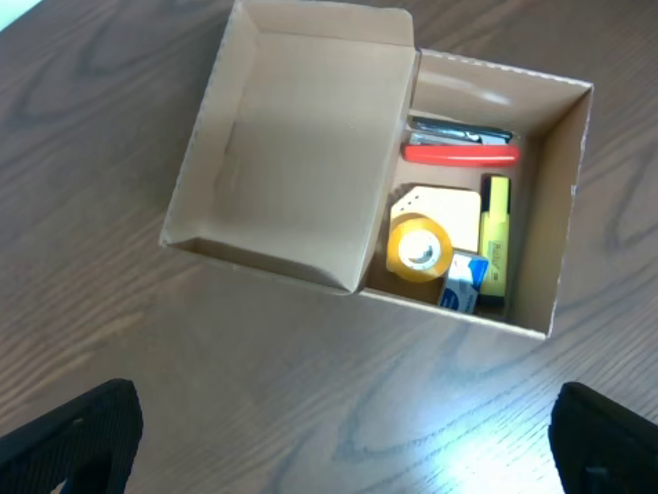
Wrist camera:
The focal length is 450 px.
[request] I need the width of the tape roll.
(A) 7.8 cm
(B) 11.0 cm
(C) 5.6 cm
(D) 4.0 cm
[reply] C
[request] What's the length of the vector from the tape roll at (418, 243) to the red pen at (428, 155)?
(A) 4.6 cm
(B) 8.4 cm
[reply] B
